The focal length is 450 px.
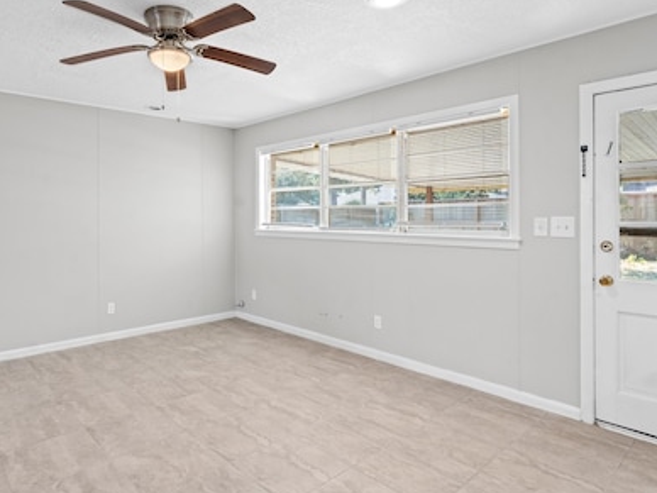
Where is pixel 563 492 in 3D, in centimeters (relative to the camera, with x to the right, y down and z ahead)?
(112, 119, 243)

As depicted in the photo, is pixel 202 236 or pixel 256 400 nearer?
pixel 256 400

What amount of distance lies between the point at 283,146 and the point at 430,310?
2.57 metres

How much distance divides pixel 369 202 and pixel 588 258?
1.97 meters

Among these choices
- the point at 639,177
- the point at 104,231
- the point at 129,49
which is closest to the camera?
the point at 129,49

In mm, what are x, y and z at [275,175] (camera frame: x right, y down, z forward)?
(-707, -915, 5550)

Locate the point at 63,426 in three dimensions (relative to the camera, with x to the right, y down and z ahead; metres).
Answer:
(-1.74, 1.16, 2.82)

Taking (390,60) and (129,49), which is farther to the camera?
(390,60)

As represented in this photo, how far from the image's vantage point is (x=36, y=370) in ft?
12.4

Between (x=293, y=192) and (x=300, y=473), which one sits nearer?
(x=300, y=473)

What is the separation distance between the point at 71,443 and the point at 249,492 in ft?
3.95

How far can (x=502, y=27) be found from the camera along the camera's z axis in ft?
9.54

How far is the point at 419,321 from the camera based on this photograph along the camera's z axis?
403 cm

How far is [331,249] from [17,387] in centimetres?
304

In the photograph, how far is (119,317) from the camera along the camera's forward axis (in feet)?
15.8

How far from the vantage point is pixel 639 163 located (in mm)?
2926

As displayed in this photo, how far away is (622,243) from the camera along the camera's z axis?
9.93 ft

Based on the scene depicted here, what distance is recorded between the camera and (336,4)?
2.45 metres

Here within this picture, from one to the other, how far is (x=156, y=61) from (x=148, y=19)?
0.24m

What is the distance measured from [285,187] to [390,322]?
7.04 ft

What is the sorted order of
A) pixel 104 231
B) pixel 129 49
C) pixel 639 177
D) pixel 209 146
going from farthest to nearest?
pixel 209 146
pixel 104 231
pixel 639 177
pixel 129 49

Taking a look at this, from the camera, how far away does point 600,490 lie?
2456mm

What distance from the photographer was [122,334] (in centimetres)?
483
